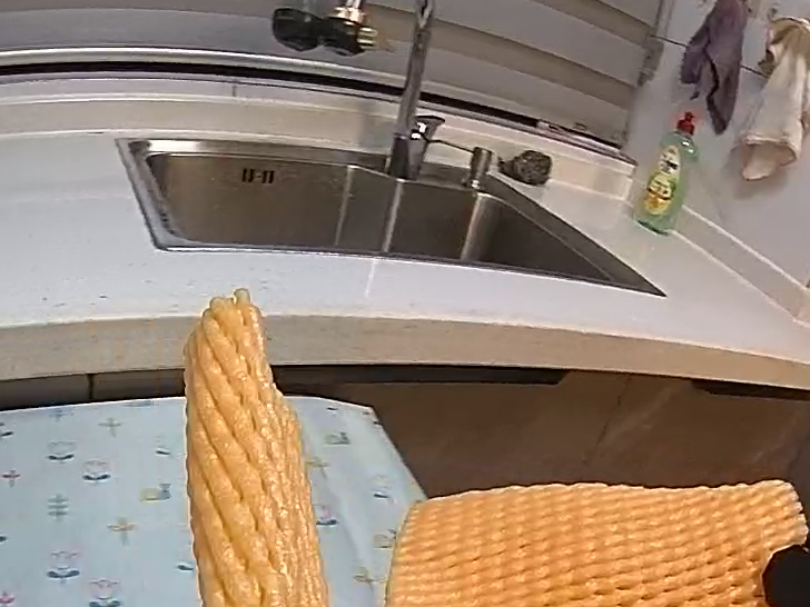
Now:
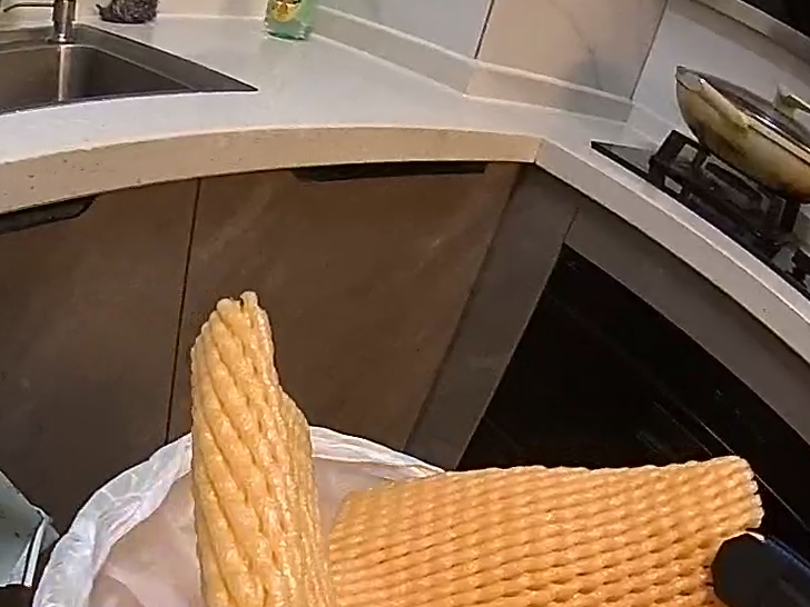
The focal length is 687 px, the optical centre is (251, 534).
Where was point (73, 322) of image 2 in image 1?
[509, 466]
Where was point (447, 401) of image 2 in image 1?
hidden
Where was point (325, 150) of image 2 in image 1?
[717, 367]
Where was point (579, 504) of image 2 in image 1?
moved
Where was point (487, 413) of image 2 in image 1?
out of view
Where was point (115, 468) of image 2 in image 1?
hidden
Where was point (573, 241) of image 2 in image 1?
out of view
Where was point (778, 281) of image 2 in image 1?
out of view
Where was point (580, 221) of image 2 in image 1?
out of view
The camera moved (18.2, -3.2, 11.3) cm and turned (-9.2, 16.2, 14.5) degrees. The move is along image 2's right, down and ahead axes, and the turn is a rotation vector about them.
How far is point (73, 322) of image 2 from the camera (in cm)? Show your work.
Match in image 1: (509, 466)
Lens distortion: too large to triangulate
Estimated depth ≈ 55.0 cm
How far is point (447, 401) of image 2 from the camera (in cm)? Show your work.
Match in image 1: hidden, so can't triangulate
Estimated depth ≈ 107.0 cm
